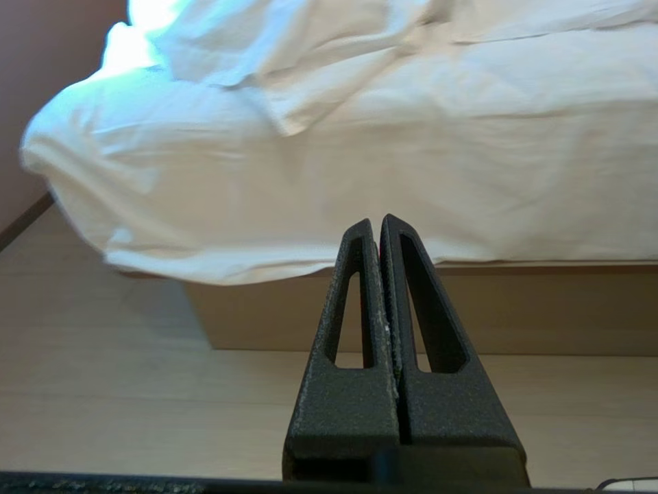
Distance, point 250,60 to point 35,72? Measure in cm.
144.4 centimeters

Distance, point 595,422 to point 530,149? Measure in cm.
52.3 centimeters

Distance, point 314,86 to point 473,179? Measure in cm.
24.2 centimeters

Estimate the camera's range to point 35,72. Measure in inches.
64.3 inches

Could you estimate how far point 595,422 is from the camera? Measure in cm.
76.9 centimeters

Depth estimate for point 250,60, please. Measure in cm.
61.4 centimeters

